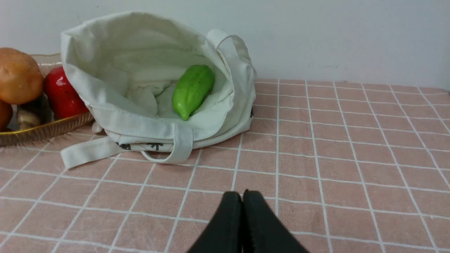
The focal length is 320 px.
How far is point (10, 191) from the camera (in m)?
0.339
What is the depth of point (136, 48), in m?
0.405
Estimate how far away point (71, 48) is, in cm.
34.9
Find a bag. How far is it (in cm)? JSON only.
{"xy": [105, 102], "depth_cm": 35.5}
